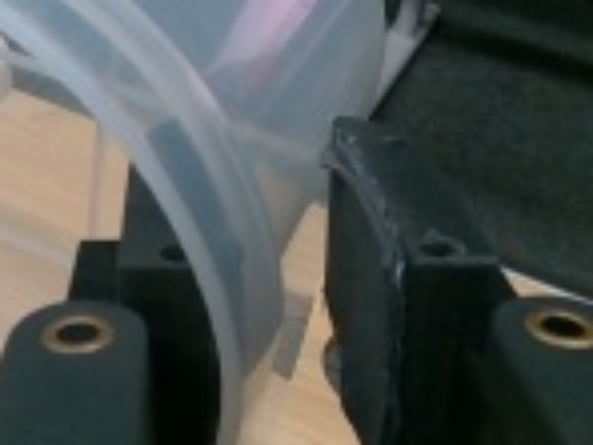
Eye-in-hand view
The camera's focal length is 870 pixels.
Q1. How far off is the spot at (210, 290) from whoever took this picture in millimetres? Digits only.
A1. 81

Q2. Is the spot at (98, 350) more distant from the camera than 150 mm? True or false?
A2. false

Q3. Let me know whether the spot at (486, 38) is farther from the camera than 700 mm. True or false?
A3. true

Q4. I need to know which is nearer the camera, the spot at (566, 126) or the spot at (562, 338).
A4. spot at (562, 338)

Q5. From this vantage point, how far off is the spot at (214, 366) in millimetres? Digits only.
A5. 82

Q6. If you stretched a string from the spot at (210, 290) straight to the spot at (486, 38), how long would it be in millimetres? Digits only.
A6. 1816

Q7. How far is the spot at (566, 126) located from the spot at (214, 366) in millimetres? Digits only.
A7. 1646

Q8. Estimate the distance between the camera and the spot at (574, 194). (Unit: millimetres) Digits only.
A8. 1516

